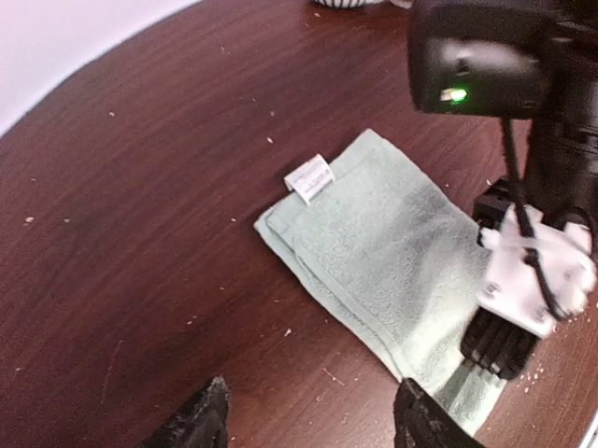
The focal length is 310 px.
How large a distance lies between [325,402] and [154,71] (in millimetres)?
367

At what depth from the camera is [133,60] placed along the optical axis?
305 millimetres

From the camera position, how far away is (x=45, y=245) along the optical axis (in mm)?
218

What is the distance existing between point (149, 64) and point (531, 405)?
51.7cm

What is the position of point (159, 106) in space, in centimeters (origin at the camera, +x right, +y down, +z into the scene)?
(-14.9, -12.8, 27.6)

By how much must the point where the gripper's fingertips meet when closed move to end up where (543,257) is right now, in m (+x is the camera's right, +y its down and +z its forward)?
(0.103, -0.043, 0.019)

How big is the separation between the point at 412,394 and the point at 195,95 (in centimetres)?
30.9

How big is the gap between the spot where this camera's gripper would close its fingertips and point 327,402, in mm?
116

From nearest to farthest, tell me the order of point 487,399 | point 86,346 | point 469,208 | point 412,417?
point 412,417 < point 487,399 < point 86,346 < point 469,208

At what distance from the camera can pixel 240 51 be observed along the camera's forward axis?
1.014 feet

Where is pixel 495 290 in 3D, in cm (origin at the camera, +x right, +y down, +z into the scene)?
(8.1, 2.5, 11.7)

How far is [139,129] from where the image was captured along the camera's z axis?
0.27 m

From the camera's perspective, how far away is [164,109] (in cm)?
27.4

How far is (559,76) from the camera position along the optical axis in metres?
0.09

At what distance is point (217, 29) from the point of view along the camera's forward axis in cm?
32.7

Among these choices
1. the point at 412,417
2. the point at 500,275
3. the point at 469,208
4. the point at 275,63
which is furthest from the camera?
the point at 275,63

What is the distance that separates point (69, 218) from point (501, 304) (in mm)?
321

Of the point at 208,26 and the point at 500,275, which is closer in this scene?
the point at 500,275

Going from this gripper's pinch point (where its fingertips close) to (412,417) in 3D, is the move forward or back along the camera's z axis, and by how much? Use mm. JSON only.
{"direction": "back", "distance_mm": 22}

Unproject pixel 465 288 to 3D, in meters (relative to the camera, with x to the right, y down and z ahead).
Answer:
(0.120, 0.042, 0.215)

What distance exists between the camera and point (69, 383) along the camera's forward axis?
0.18m

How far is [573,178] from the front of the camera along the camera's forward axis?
0.12 meters

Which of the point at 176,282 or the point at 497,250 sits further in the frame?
the point at 176,282

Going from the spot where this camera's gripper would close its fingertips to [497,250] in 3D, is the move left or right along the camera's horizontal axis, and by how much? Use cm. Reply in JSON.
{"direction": "right", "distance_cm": 8.7}

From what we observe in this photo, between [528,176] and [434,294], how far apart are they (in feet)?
0.35

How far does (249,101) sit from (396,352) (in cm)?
25.2

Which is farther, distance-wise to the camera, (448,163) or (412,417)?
(448,163)
